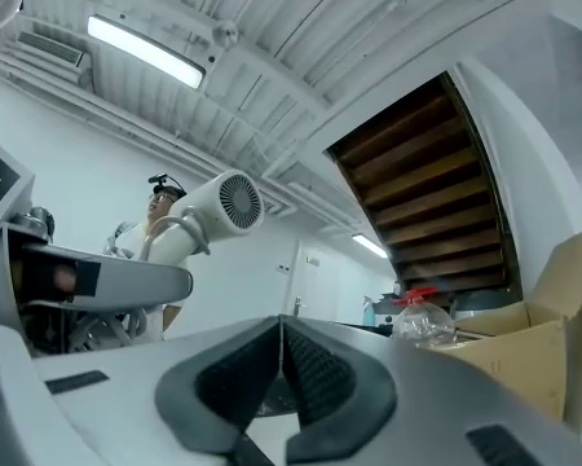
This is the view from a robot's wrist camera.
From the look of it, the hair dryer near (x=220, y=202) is 0.6 ft from the camera.
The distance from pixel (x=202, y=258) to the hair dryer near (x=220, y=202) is 7.7 ft.
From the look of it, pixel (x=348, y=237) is 13.6 ft from the camera.
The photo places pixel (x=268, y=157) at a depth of 7.8 ft.
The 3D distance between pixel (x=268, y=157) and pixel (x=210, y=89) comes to 3.5 ft.
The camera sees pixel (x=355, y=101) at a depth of 4.4 ft.
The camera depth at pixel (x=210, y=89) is 5.2 ft.
